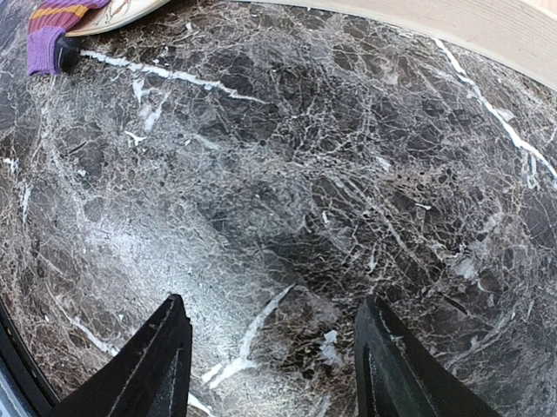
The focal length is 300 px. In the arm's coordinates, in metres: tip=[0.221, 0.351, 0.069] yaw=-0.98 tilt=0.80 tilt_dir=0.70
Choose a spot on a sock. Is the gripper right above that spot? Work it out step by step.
Sock: at (57, 16)
Where the gripper would land: (287, 295)
Gap right in the image: about -0.174 m
Gap up in the image: about 0.195 m
Image right, in the arm's axes = (cos(yaw), sin(yaw)) = (cos(-0.98), sin(-0.98)) = (0.557, -0.830)
Image up, in the arm's axes = (-sin(yaw), cos(yaw)) = (0.830, 0.557)
Move = gap right * image right + gap up * image up = -0.174 * (0.557, -0.830) + 0.195 * (0.830, 0.557) = (0.065, 0.253) m
New position = tip + move = (0.221, 0.351) + (0.065, 0.253) = (0.286, 0.604) m
Length of the move = sqrt(0.065^2 + 0.253^2) = 0.261 m
Lined up (within 0.02 m)? 0.261 >= 0.02, so no
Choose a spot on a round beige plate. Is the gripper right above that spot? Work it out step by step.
Round beige plate: at (120, 12)
Where the gripper would land: (287, 295)
Gap right in the image: about -0.122 m
Gap up in the image: about 0.196 m
Image right, in the arm's axes = (cos(yaw), sin(yaw)) = (cos(-0.98), sin(-0.98)) = (0.557, -0.830)
Image up, in the arm's axes = (-sin(yaw), cos(yaw)) = (0.830, 0.557)
Move = gap right * image right + gap up * image up = -0.122 * (0.557, -0.830) + 0.196 * (0.830, 0.557) = (0.095, 0.210) m
New position = tip + move = (0.221, 0.351) + (0.095, 0.210) = (0.316, 0.561) m
Length of the move = sqrt(0.095^2 + 0.210^2) = 0.230 m
Lined up (within 0.02 m)? 0.230 >= 0.02, so no
